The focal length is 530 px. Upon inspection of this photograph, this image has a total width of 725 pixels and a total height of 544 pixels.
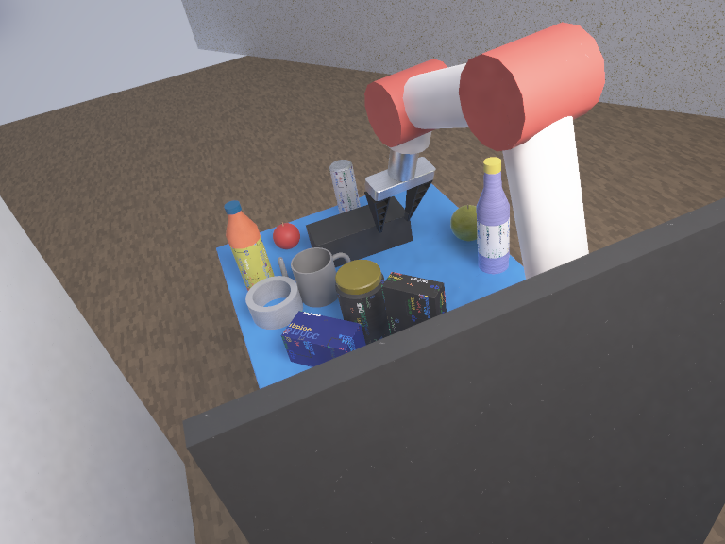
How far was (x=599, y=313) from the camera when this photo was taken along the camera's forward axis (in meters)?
0.376

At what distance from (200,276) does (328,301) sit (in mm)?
1518

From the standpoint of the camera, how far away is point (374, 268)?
0.898 m

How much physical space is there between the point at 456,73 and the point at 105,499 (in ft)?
3.152

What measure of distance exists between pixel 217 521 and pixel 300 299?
0.839 m

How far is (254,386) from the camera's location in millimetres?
1862

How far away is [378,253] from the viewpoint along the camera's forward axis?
115.8 centimetres

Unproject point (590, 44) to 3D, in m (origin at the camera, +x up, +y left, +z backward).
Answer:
(0.238, -0.239, -0.559)

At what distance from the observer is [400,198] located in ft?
4.310

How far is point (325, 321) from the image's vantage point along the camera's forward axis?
3.020 ft

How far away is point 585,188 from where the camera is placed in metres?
2.457

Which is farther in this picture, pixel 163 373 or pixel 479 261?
pixel 163 373

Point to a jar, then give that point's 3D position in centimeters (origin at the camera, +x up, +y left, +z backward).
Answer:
[362,297], at (-4.3, -0.1, -87.6)

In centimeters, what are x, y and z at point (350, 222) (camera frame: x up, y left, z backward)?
(10.6, 2.5, -114.3)

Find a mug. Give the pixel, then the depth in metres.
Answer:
(317, 282), 1.016 metres

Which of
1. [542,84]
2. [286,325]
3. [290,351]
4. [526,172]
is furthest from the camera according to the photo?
[286,325]

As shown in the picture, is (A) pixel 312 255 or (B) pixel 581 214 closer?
(B) pixel 581 214

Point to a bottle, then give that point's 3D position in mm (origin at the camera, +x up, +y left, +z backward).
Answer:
[493, 221], at (91, -237, -968)

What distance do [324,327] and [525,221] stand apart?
1.332 feet

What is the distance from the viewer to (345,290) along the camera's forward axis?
0.876 m
